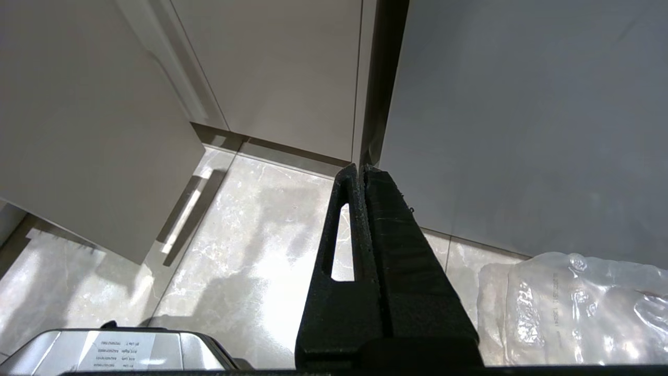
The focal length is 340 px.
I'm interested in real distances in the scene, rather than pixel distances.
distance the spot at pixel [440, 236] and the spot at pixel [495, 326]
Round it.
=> 24 cm.
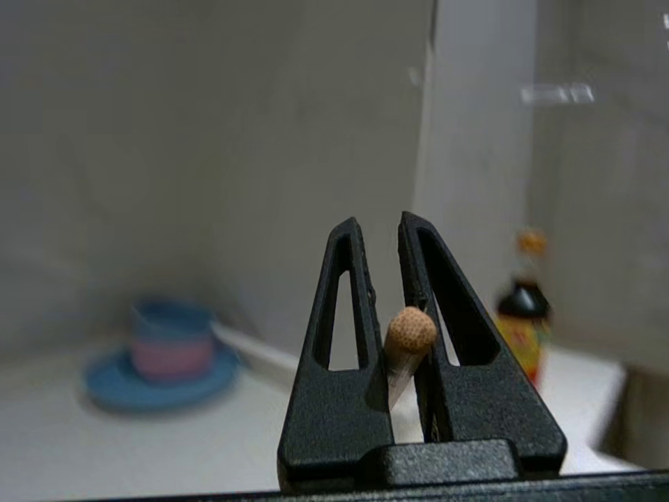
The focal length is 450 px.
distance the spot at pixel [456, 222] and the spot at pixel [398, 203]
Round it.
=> 10 cm.
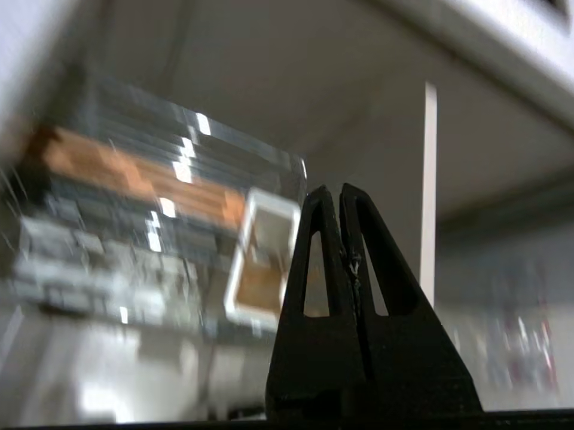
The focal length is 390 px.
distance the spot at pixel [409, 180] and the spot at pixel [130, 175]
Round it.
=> 33 cm.
